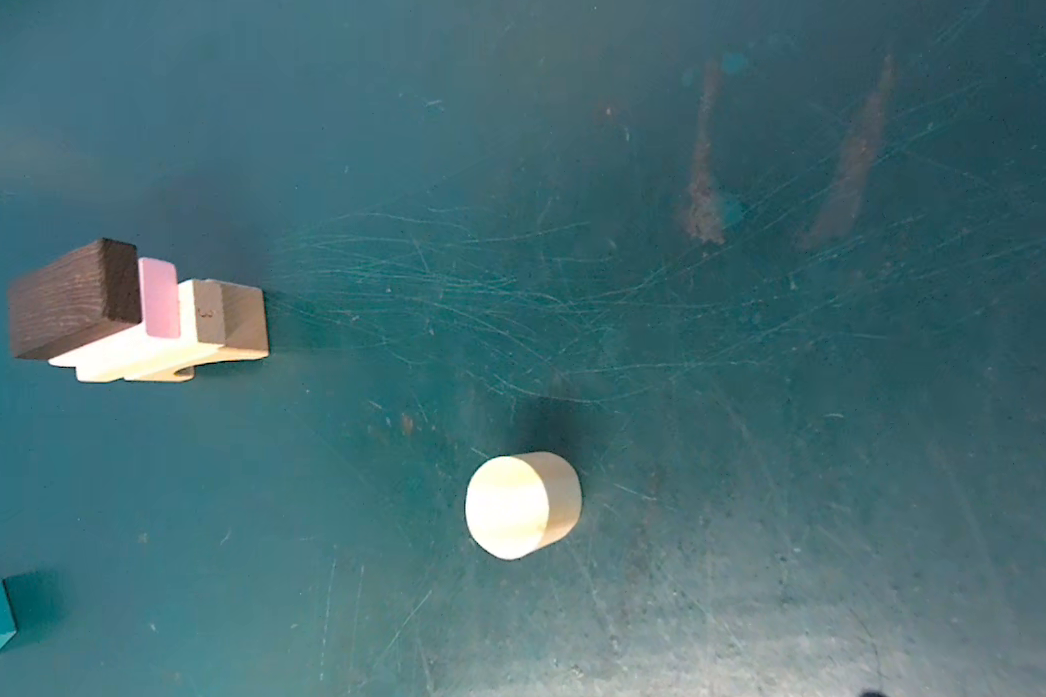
is the smooth tan cylinder over 0.07m wide
(a) No
(b) Yes
Answer:
a
Please tell me the depth of the smooth tan cylinder as seen from the camera.
(a) 0.214m
(b) 0.337m
Answer:
a
